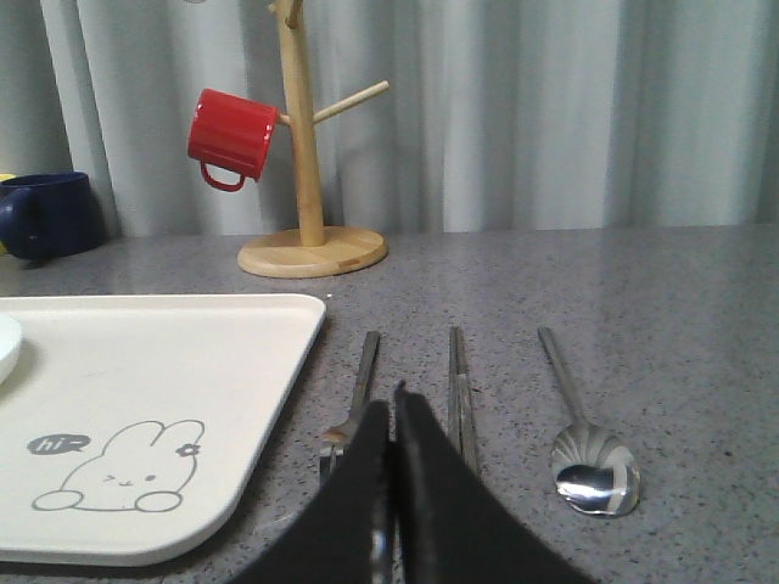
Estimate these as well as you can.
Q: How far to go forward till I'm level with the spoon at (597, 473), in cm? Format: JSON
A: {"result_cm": 12}
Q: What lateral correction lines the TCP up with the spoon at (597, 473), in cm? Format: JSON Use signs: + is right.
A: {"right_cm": 9}
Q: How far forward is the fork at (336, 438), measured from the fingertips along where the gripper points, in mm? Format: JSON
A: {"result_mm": 140}
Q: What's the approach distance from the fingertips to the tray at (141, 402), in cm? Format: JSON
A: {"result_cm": 20}
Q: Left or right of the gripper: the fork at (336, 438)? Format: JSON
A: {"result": "left"}
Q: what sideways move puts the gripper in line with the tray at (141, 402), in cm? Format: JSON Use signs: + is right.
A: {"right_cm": -15}
